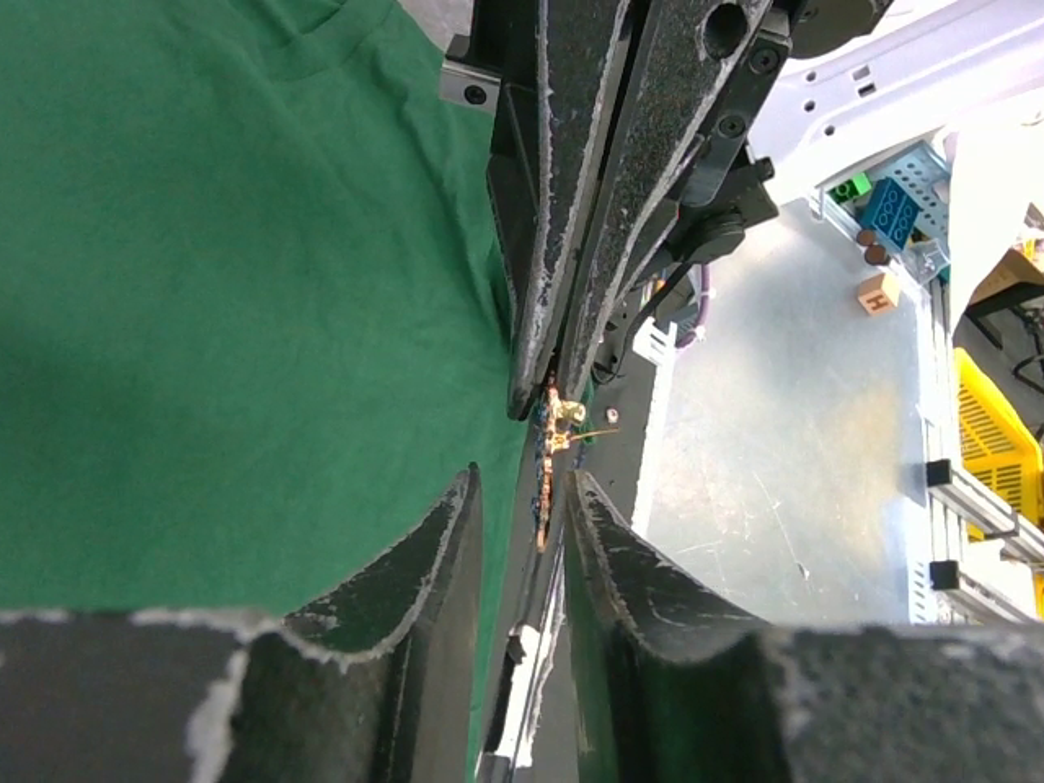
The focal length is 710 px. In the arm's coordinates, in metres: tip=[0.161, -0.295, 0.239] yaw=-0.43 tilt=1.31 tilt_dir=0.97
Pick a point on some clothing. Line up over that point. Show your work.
Clothing: pixel (167, 286)
Where the gripper would land: (252, 587)
Offset right in the picture ≈ -0.060 m
Offset up in the picture ≈ 0.139 m
Picture right, in the arm's axes = (cos(yaw), sin(yaw)) = (cos(-0.43), sin(-0.43)) = (0.909, -0.417)
Picture up, in the arm's axes = (-sin(yaw), cos(yaw)) = (0.417, 0.909)
Move = offset right × picture right + offset up × picture up = -0.060 × (0.909, -0.417) + 0.139 × (0.417, 0.909) = (0.003, 0.151) m
Target = tip + move = (0.161, -0.295) + (0.003, 0.151) = (0.164, -0.144) m
Length of the move = √(0.003² + 0.151²) = 0.151 m
Lined up to begin with (within 0.02 m)? 0.151 ≥ 0.02, so no
